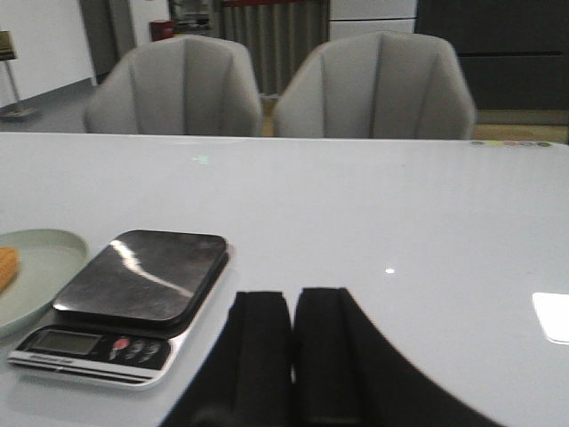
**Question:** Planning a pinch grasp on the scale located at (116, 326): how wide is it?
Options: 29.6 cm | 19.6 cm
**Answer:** 19.6 cm

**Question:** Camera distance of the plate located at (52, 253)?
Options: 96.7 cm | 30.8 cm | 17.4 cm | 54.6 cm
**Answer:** 54.6 cm

